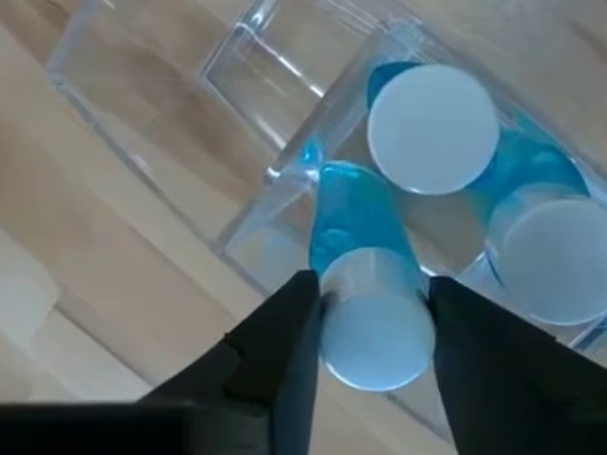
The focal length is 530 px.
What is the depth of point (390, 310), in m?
0.095
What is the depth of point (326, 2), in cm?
19.8
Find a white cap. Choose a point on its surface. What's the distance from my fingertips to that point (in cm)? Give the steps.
Where the fingertips would meet: at (375, 297), depth ≈ 11.0 cm
White cap: at (431, 112), depth ≈ 12.0 cm
Forward = object depth - fingertip depth = 12.0 - 11.0 = 1.0 cm
Right of the fingertips ≈ 1.4 cm
Down from the fingertips ≈ -4.0 cm
Total distance = sqrt(forward^2 + right^2 + down^2) = sqrt(1.0^2 + 1.4^2 + (-4.0)^2) = 4.4 cm
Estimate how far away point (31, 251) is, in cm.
23.3
